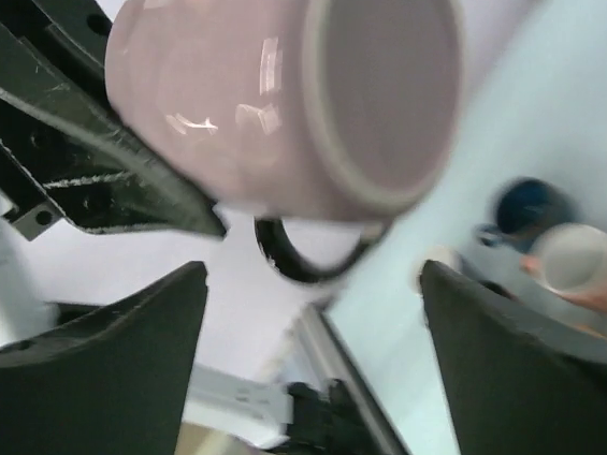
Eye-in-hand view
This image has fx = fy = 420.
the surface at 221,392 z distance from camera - 0.467 m
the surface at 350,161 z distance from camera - 0.099 m
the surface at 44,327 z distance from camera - 0.376 m
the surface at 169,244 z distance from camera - 0.730 m
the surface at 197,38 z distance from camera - 0.102 m
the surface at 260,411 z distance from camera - 0.482 m
